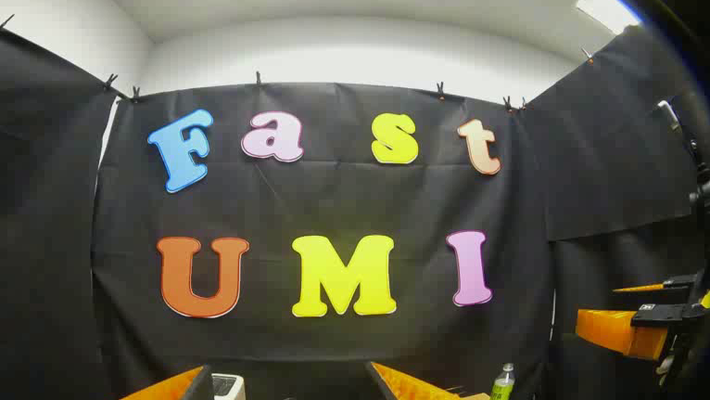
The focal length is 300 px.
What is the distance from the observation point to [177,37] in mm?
1654

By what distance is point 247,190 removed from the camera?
37.19 inches

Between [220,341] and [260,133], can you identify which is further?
[260,133]

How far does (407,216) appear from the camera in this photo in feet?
3.425

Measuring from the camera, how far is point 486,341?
88.3 cm

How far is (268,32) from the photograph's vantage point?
1.719 metres

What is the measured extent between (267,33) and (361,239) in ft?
5.757

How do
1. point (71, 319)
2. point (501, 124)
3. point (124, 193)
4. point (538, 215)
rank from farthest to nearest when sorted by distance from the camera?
point (501, 124)
point (538, 215)
point (124, 193)
point (71, 319)

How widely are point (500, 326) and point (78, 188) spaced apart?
61.86 inches

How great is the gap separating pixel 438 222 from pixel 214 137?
2.880 feet

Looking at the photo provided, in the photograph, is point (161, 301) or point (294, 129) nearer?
point (161, 301)

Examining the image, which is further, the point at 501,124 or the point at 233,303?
the point at 501,124

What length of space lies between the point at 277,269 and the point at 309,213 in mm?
232

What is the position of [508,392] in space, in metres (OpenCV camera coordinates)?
(0.460, 0.544, 0.562)

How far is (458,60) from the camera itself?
1.746m

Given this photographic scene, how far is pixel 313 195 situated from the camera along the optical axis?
0.992 metres

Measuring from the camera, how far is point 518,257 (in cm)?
102.3

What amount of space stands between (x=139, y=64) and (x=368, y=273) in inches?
84.60

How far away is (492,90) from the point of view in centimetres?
150.2

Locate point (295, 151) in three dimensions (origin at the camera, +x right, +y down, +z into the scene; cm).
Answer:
(-20.6, -19.8, 102.8)

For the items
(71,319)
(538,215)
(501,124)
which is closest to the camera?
(71,319)

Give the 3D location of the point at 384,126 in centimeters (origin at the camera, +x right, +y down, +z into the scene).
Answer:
(12.3, -32.8, 114.1)

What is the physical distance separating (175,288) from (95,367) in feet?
1.468
